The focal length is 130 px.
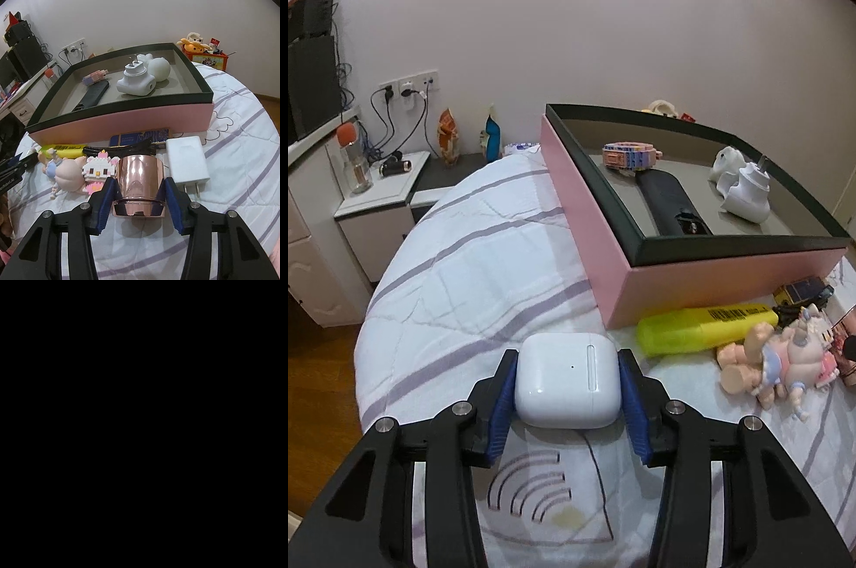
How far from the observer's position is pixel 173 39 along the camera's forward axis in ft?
2.747

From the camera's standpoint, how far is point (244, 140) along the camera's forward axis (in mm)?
140

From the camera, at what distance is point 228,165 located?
0.420 feet

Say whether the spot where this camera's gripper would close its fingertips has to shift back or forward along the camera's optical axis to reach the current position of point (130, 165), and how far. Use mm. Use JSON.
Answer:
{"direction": "back", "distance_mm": 18}

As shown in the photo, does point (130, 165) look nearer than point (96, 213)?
No

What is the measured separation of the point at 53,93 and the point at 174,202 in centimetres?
30.5

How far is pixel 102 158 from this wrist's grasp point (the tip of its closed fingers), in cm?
5.1

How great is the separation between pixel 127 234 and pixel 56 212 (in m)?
0.101

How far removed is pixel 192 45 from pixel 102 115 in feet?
2.893

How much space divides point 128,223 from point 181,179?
2.74 inches

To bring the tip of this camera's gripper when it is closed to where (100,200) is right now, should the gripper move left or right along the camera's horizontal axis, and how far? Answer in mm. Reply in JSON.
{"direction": "left", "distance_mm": 26}

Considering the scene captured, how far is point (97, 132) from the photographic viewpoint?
0.170 metres

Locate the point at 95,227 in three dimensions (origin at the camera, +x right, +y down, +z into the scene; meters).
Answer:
(-0.024, 0.047, 0.058)

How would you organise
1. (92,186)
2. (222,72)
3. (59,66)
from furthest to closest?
(59,66)
(222,72)
(92,186)

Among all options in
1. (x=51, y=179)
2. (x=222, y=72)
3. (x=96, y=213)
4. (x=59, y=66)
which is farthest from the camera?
(x=59, y=66)

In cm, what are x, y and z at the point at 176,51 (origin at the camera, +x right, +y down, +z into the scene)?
(8.1, -19.6, 23.8)

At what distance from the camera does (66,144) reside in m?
0.184

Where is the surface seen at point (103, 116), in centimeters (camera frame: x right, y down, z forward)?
(-4.2, -2.7, 14.8)

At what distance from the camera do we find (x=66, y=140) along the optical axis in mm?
183

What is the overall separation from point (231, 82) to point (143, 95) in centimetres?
19.7

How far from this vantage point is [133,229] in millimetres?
110

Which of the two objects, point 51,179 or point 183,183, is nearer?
point 183,183

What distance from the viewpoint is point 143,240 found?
0.331 feet

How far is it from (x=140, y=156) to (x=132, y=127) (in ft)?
0.187

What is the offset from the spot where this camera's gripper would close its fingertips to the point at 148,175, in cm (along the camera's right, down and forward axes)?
(0.7, -1.5, -2.4)

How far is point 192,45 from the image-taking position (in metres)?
0.663

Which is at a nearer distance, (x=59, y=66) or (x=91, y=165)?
(x=91, y=165)
